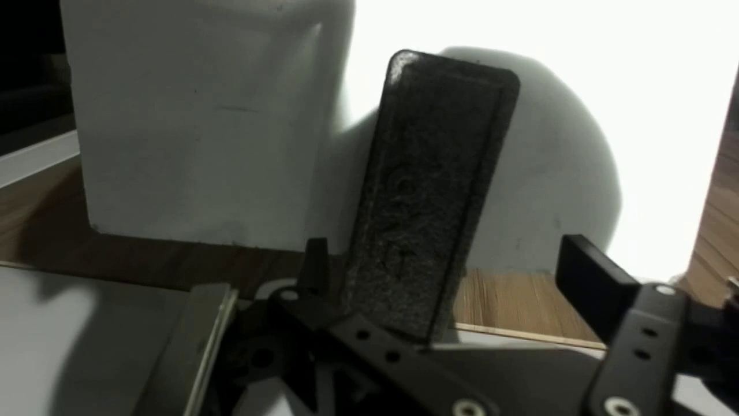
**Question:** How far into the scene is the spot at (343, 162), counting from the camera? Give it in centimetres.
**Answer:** 20.2 centimetres

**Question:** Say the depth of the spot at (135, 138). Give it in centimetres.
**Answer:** 22.2 centimetres

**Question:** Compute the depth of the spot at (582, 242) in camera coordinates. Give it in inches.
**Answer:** 5.8 inches

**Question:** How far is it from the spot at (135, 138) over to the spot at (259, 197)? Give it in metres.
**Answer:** 0.074 metres

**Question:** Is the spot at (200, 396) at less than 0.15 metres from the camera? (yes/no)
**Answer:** yes

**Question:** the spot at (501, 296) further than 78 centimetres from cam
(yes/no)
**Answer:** no

